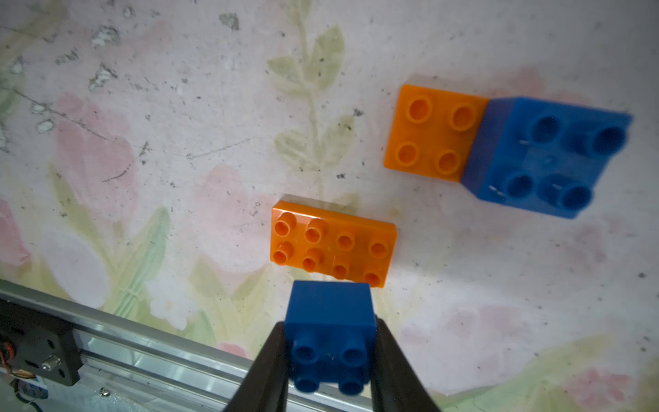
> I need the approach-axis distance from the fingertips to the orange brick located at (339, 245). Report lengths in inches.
1.2
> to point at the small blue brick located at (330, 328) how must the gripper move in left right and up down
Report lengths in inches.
0.0 to the right, 0.6 up
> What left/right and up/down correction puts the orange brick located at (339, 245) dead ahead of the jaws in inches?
0.2 to the right, 0.7 up
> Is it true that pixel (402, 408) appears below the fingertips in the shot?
yes
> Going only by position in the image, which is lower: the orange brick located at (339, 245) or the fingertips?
the fingertips
